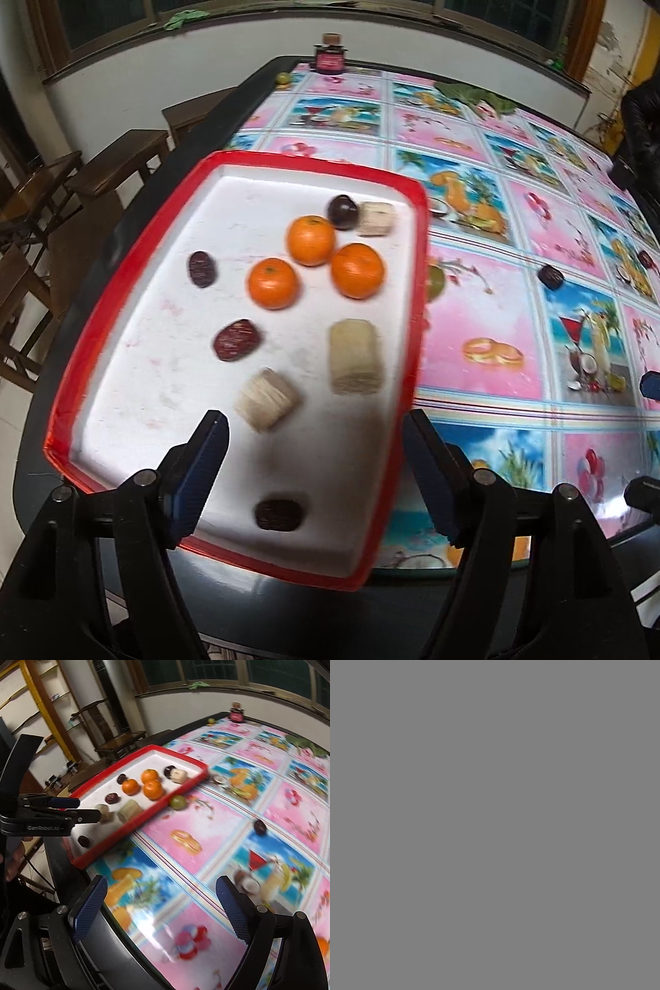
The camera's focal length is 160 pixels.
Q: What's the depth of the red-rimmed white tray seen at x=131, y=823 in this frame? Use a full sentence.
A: The distance between the camera and the red-rimmed white tray seen at x=131, y=823 comes out to 232 millimeters.
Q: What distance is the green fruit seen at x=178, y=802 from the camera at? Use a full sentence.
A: Relative to the camera, the green fruit seen at x=178, y=802 sits at a depth of 254 millimeters.
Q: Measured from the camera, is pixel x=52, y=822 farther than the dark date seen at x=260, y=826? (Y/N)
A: N
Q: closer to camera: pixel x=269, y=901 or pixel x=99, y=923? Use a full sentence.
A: Between pixel x=269, y=901 and pixel x=99, y=923, the lens is nearest to pixel x=269, y=901.
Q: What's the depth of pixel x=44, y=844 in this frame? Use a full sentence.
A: The camera sees pixel x=44, y=844 at a depth of 295 millimeters.
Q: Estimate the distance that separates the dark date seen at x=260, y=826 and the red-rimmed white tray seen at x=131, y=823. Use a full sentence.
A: As the crow flies, the dark date seen at x=260, y=826 to the red-rimmed white tray seen at x=131, y=823 is 191 millimeters.
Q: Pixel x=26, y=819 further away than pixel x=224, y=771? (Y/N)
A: N
